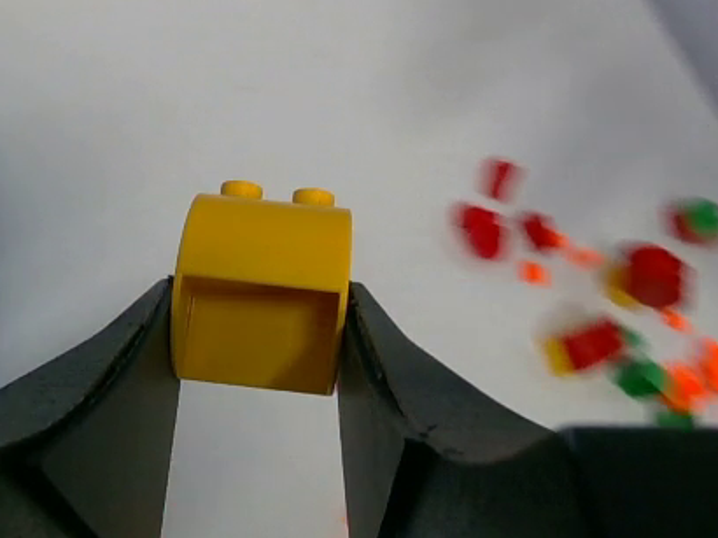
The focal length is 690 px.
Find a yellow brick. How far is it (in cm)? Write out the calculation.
Pixel: (263, 267)
Opposite edges: (249, 387), (270, 202)
Span in the image = √((270 - 249)² + (387 - 202)²) = 186 px
Actual span ≈ 3.5 cm
Depth = focal length · actual span / span in the image = 690 · 3.5 / 186 = 13.0 cm
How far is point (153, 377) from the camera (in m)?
0.111
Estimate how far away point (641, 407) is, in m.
0.579
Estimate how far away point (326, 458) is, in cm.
41.5
